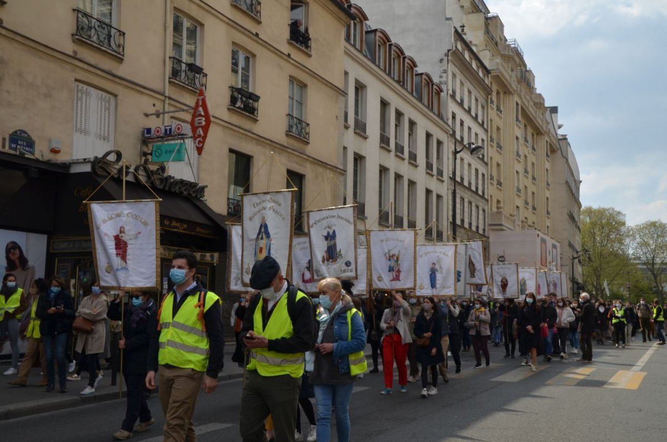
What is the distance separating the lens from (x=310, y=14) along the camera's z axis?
85.2 feet

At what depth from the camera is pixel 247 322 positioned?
584 centimetres

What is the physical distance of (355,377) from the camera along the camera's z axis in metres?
7.09

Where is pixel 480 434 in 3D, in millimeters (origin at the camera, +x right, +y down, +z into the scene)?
(1735, 2519, 8664)

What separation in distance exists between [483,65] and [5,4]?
41.9 m

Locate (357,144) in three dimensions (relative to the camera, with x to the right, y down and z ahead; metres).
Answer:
(1.00, -3.25, 31.06)

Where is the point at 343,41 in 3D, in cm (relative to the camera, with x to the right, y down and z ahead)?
(37, -689, 2827)

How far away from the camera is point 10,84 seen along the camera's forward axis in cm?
1420

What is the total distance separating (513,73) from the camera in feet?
205

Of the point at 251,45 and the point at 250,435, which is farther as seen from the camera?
the point at 251,45

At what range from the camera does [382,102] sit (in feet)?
113

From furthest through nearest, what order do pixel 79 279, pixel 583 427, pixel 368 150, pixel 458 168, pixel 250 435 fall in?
1. pixel 458 168
2. pixel 368 150
3. pixel 79 279
4. pixel 583 427
5. pixel 250 435

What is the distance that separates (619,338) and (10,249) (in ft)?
74.8

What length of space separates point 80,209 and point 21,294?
2046 millimetres

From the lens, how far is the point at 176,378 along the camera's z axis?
591 cm

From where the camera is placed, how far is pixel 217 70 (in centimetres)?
2062

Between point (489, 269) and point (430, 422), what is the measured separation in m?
22.8

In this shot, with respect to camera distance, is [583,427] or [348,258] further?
[348,258]

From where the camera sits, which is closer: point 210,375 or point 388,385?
point 210,375

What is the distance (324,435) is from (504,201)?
55331 millimetres

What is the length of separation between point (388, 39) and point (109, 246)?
2646 centimetres

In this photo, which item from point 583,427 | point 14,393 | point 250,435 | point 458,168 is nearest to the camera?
point 250,435

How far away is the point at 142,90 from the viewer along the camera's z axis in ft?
58.2
